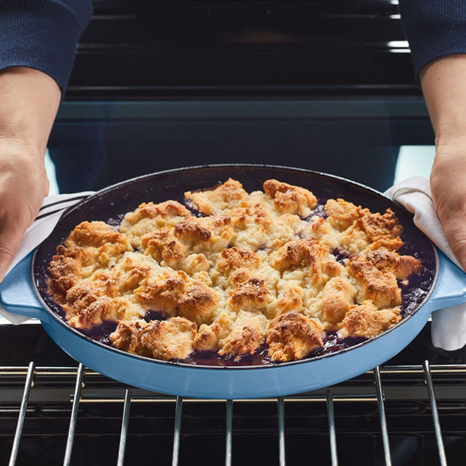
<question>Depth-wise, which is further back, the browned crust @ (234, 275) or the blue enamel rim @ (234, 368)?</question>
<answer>browned crust</answer>
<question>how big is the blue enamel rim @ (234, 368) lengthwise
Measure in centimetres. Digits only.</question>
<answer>27.2</answer>
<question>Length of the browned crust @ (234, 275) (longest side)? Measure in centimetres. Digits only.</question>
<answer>27.8</answer>
